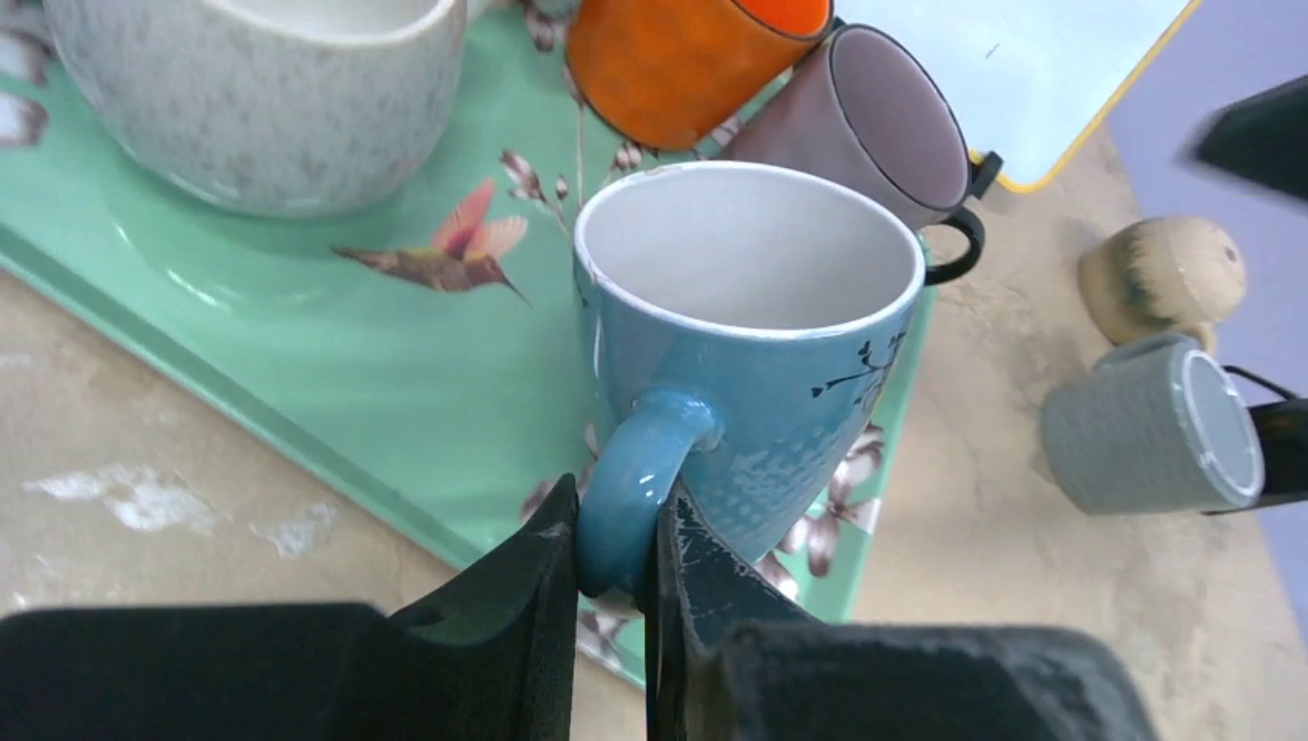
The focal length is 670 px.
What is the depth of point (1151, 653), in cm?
43.4
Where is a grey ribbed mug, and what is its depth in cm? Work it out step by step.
Position in the image: (1146, 428)
Opposite edges: (1051, 466), (1244, 406)
Size in the image = √((1244 − 1051)² + (466 − 406)²) = 202 px
Physical size ≈ 12.1 cm
Depth = focal length × physical size ÷ size in the image = 670 × 12.1 ÷ 202 = 40.1 cm
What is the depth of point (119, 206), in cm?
18.7
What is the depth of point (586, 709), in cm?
22.0
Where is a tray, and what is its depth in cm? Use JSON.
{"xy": [406, 385], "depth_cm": 21.7}
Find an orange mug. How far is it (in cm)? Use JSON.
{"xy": [674, 60], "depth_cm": 26.0}
